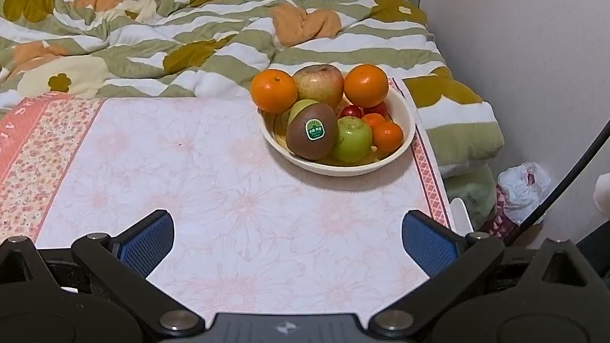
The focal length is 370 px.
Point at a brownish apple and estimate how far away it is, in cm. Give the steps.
Position in the image: (319, 83)
Edge pixels: (293, 76), (343, 89)
Span in pixels = √((343 − 293)² + (89 − 76)²) = 52 px
Physical span ≈ 6.6 cm
Distance = focal length × physical span / span in pixels = 370 × 6.6 / 52 = 47.0 cm
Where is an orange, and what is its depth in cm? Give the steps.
Position in the image: (273, 90)
Edge pixels: (250, 91), (297, 91)
Span in pixels = 297 − 250 = 47 px
Physical span ≈ 5.7 cm
Distance = focal length × physical span / span in pixels = 370 × 5.7 / 47 = 44.9 cm
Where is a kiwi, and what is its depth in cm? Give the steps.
Position in the image: (311, 136)
Edge pixels: (303, 158), (322, 103)
Span in pixels = √((322 − 303)² + (158 − 103)²) = 58 px
Physical span ≈ 6.3 cm
Distance = focal length × physical span / span in pixels = 370 × 6.3 / 58 = 40.2 cm
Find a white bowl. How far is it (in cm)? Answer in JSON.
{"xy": [396, 100], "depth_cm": 49.0}
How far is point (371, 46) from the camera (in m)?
0.999
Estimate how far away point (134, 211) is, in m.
0.384
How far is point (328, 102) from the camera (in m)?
0.462
